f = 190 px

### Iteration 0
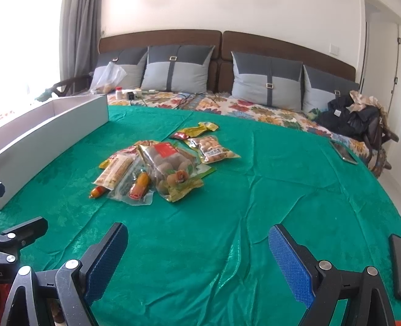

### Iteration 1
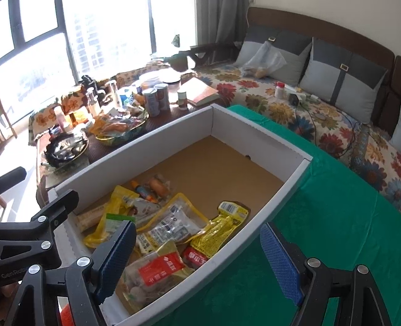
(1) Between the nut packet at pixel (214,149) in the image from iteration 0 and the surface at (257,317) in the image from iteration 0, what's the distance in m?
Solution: 0.323m
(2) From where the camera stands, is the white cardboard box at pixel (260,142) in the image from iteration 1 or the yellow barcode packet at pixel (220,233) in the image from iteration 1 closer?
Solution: the yellow barcode packet
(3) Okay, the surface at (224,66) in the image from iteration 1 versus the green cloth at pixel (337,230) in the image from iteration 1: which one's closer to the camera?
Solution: the green cloth at pixel (337,230) in the image from iteration 1
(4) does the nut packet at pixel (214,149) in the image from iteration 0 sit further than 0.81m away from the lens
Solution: no
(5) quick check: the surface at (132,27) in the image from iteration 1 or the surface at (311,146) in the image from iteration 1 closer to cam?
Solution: the surface at (311,146) in the image from iteration 1
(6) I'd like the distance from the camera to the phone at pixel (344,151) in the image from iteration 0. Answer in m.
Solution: 0.521m
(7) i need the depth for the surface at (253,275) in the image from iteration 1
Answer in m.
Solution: 0.281m
